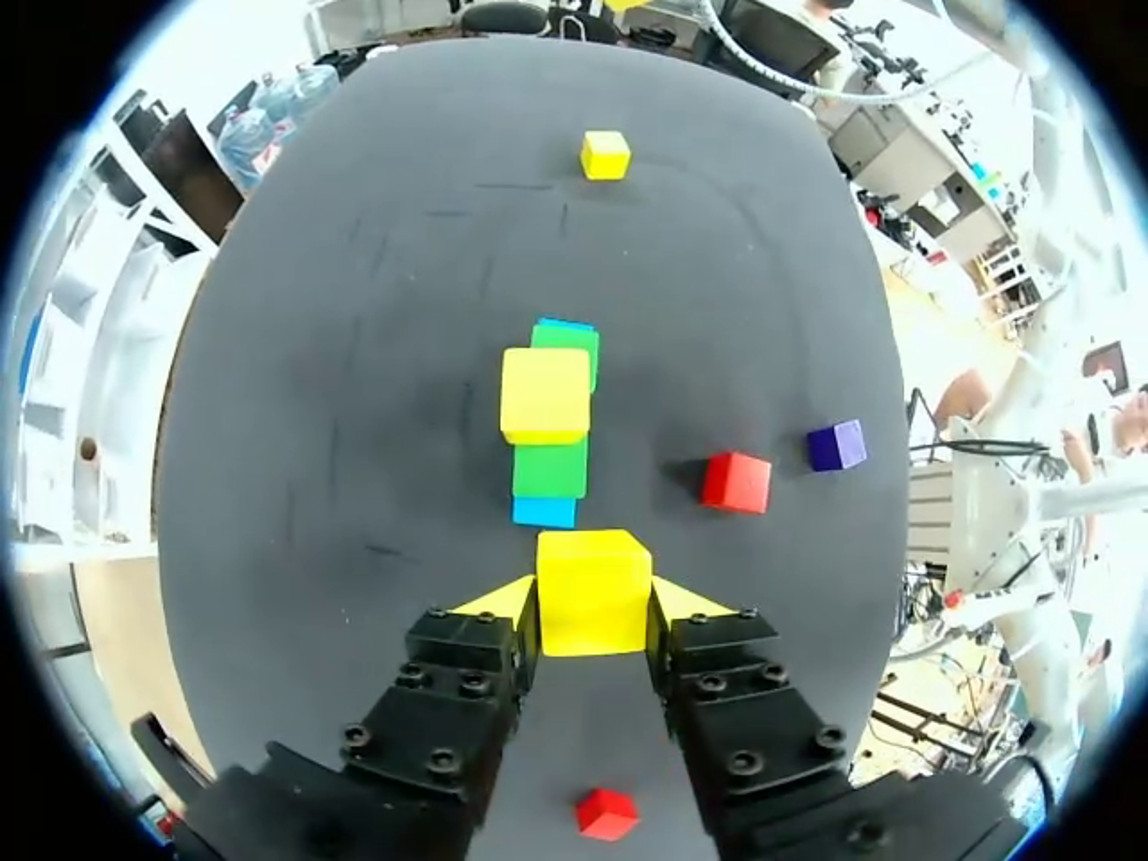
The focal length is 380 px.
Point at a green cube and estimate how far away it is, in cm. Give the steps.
Location: (547, 470)
Endpoints: (513, 466), (587, 466)
Span in pixels = 587 - 513 = 74 px
Actual span ≈ 3.0 cm
Distance = focal length * actual span / span in pixels = 380 * 3.0 / 74 = 15.4 cm
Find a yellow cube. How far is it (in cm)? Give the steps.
Location: (544, 411)
Endpoints: (545, 348), (545, 443)
Span in pixels = 443 - 348 = 95 px
Actual span ≈ 3.4 cm
Distance = focal length * actual span / span in pixels = 380 * 3.4 / 95 = 13.6 cm
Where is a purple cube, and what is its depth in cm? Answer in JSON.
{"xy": [838, 443], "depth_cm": 21.4}
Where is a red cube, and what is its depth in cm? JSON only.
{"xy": [736, 476], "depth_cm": 19.9}
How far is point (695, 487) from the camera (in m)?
0.23
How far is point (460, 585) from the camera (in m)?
0.19
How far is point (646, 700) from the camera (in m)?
0.20
